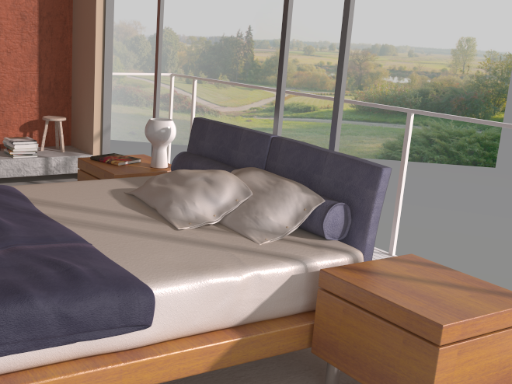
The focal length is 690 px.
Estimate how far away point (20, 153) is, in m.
6.73
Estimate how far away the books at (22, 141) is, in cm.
671.0
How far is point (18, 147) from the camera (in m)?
6.71
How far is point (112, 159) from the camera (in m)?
5.05
